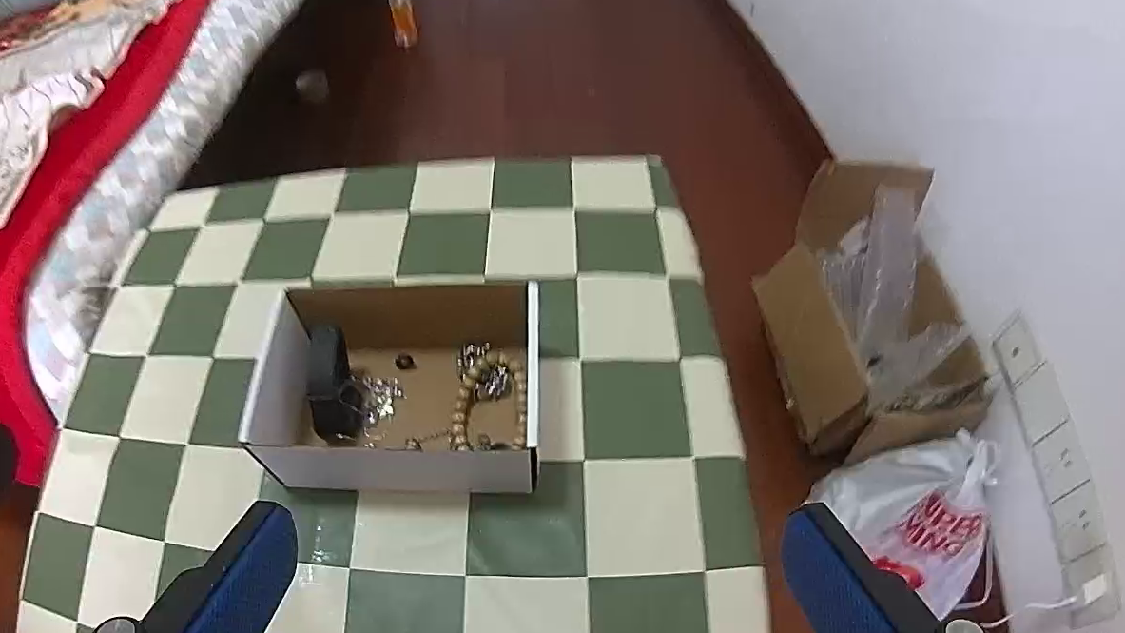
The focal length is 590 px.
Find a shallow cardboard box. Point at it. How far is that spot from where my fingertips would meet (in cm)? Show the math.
Where the fingertips would meet: pixel (542, 502), depth ≈ 12.9 cm
Shallow cardboard box: pixel (423, 322), depth ≈ 41.2 cm
Forward = object depth - fingertip depth = 41.2 - 12.9 = 28.3 cm
Right of the fingertips ≈ -8.2 cm
Down from the fingertips ≈ -4.9 cm
Total distance = sqrt(forward^2 + right^2 + down^2) = sqrt(28.3^2 + (-8.2)^2 + (-4.9)^2) = 29.9 cm
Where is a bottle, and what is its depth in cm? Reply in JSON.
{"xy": [401, 4], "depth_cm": 147.5}
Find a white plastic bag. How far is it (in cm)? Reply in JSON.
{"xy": [914, 506], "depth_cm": 61.3}
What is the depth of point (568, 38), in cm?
159.0
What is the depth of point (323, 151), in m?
1.287
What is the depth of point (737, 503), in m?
0.367
